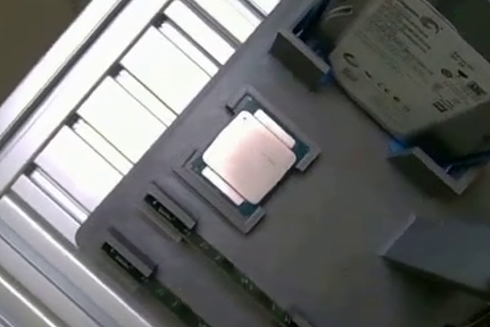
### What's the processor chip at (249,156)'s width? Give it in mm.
43

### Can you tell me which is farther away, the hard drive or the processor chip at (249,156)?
processor chip

